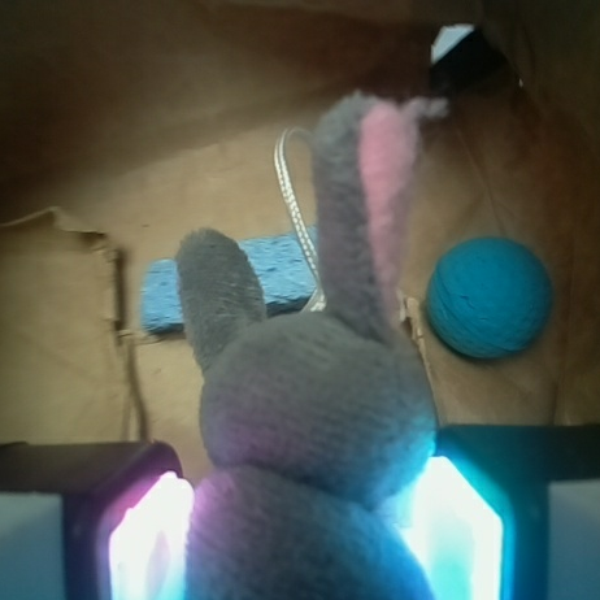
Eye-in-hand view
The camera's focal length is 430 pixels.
Looking at the picture, what's the actual width of the teal ball? I need it in centimeters.
Best guess: 3.9 centimetres.
How far is the teal ball @ (490, 288) from the light-blue sponge @ (282, 260)? I need it in centimeters.
That's roughly 7.0 centimetres.
How much distance separates the camera from the teal ball? I need it in centimeters.
Looks like 13.7 centimetres.
